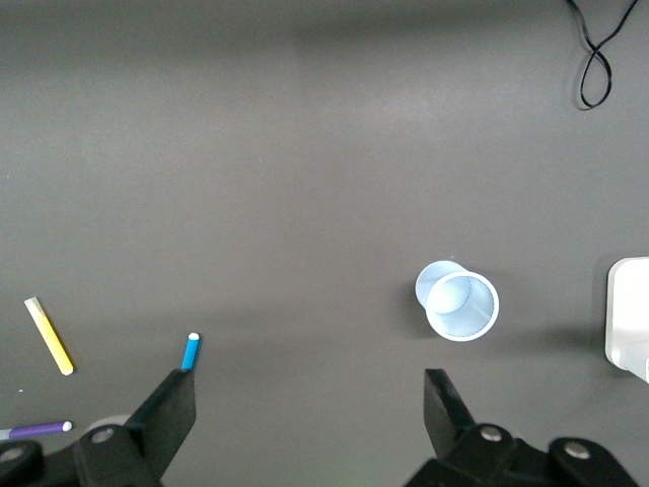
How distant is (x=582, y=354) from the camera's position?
59.2 cm

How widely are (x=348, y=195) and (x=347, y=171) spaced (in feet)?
0.108

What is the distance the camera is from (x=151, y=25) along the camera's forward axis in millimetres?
535

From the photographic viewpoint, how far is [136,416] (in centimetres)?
11.7

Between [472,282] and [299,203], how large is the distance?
0.268m

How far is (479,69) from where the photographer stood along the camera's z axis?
1.741 ft

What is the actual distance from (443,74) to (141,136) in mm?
434

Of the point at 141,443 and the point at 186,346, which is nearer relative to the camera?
the point at 141,443

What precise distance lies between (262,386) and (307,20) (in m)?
0.540

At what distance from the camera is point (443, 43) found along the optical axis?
527mm

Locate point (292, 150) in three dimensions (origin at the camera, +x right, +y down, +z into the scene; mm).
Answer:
(-49, -134, 557)

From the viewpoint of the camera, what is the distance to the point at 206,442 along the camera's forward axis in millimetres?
639

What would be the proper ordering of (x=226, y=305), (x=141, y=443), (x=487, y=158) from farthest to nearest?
(x=226, y=305), (x=487, y=158), (x=141, y=443)

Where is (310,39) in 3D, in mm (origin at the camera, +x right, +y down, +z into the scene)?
(-22, -281, 532)

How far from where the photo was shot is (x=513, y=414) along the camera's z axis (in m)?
0.612

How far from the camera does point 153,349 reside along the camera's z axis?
24.20 inches

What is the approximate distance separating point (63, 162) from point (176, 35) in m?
0.249

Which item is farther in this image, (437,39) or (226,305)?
(226,305)

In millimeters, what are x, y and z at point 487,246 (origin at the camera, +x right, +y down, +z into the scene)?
(233, 1, 570)

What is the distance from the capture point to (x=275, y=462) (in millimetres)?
641

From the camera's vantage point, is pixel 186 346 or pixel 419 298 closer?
pixel 419 298

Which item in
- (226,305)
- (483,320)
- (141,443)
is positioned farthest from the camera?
(226,305)

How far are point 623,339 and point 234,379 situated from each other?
1.930 feet
